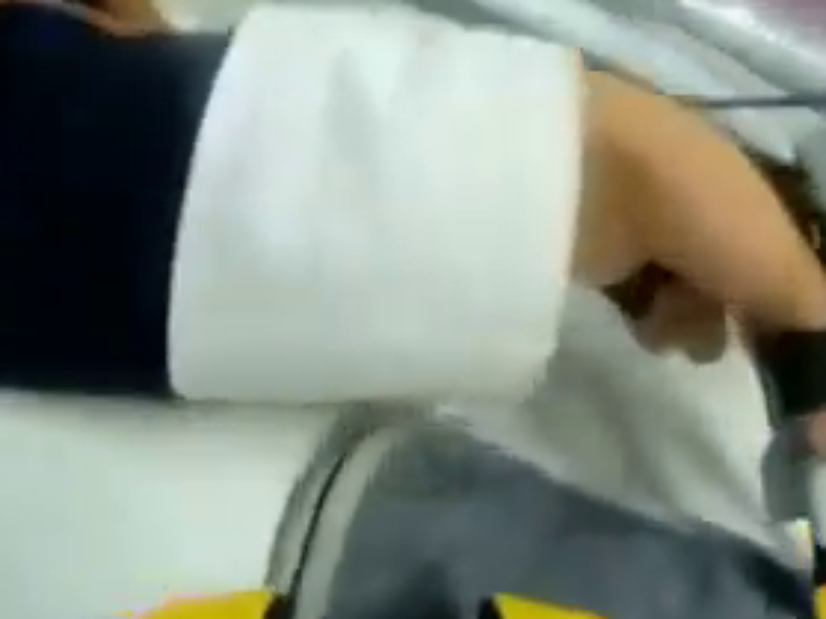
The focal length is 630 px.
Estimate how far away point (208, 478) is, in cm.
15.1
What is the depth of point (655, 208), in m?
0.158
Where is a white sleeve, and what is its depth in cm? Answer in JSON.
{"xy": [377, 211], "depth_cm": 12.6}
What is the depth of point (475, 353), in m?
0.134
